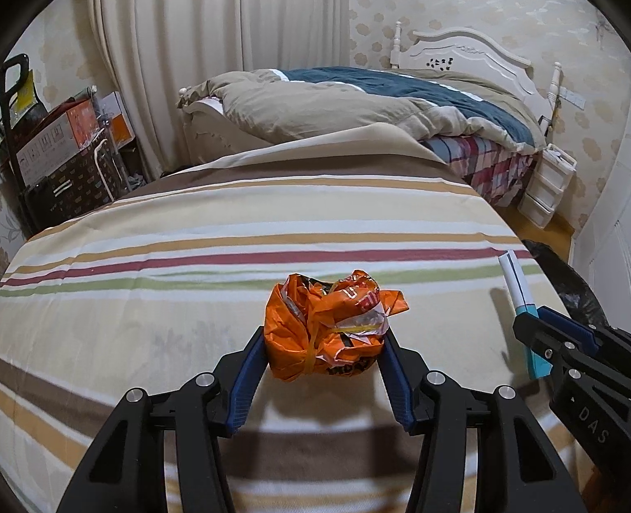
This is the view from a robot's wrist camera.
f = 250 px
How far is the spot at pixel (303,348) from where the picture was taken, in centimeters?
9.4
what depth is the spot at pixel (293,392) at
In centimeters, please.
11.7
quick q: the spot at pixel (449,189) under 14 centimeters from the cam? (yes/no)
no
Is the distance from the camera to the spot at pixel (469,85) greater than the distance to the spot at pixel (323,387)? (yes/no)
yes
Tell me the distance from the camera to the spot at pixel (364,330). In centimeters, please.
9.2
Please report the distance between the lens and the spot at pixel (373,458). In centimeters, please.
9.1
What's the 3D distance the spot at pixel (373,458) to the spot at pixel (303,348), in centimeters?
6.9
